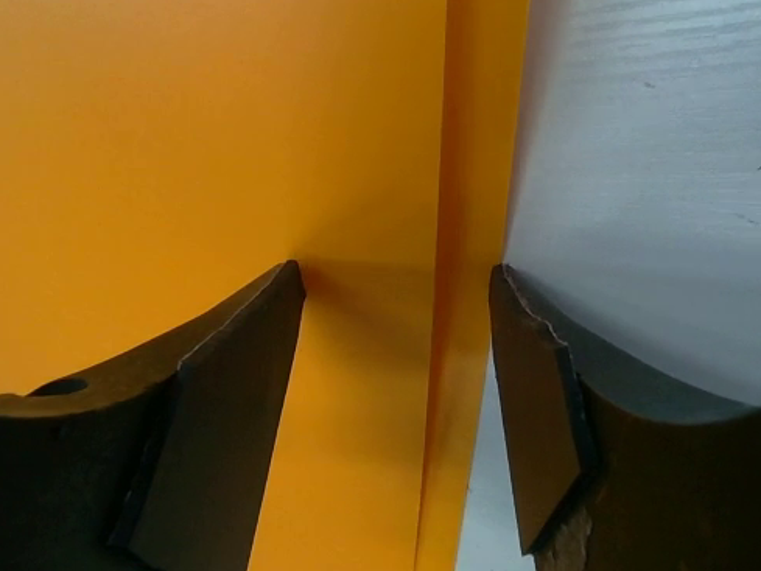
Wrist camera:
the orange sheet @ (182, 92) forward offset from the fingertips along the tool axis - 2.8 cm
the orange sheet @ (182, 92) side-to-side offset from the fingertips - 4.9 cm to the left
